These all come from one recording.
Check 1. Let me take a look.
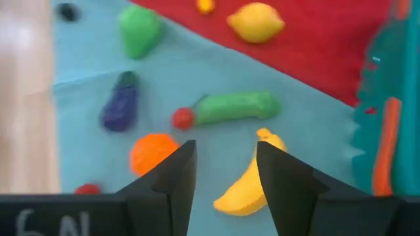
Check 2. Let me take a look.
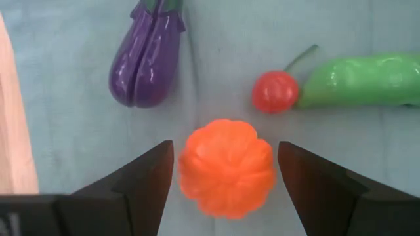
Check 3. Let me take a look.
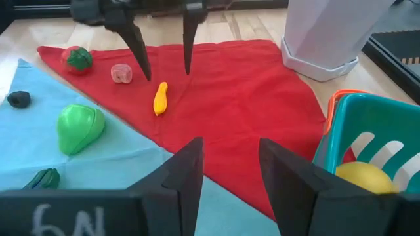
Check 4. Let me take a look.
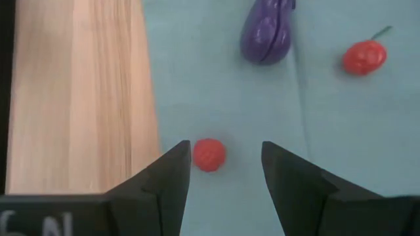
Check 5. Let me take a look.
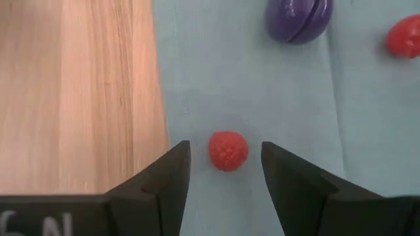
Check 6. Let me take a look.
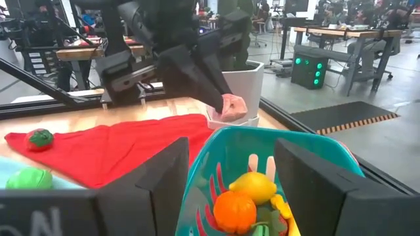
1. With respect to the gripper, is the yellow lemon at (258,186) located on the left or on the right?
Right.
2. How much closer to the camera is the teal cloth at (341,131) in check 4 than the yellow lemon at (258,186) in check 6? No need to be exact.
12 centimetres.
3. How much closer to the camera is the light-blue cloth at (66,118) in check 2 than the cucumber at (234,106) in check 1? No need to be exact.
9 centimetres.
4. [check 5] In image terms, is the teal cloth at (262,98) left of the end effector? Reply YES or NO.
NO.
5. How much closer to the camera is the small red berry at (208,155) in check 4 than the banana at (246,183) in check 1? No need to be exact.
7 centimetres.
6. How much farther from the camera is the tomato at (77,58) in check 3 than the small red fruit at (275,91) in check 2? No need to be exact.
22 centimetres.
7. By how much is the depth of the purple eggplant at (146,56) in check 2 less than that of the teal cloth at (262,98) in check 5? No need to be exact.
3 centimetres.
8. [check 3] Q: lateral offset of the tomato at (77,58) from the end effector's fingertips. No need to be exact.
Left by 22 centimetres.
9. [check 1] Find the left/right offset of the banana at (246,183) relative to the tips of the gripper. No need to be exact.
Right by 2 centimetres.
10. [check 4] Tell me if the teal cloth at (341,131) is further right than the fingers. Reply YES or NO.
YES.
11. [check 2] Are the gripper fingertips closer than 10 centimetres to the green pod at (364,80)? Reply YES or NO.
YES.
